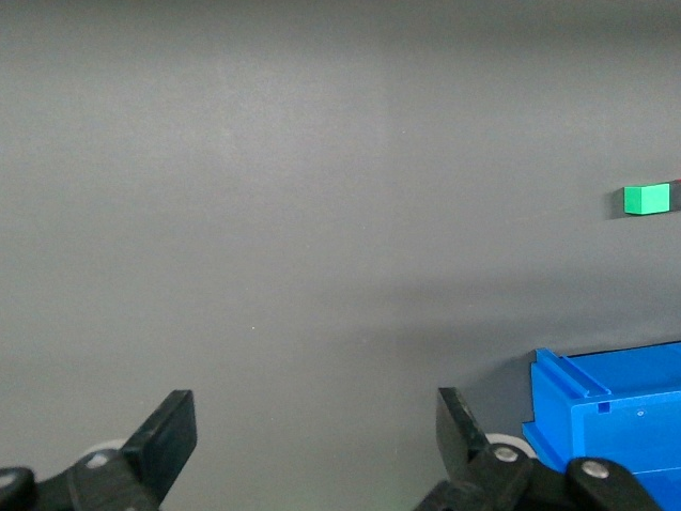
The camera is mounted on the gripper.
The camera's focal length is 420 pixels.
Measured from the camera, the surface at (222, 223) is 22 inches away.
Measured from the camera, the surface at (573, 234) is 22 inches away.
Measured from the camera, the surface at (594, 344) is 23 inches away.
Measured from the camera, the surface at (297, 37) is 21 inches away.
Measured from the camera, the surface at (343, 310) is 23 inches away.
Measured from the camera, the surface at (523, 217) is 22 inches away.
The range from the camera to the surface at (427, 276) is 22 inches.
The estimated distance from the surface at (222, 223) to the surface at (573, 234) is 19 inches.
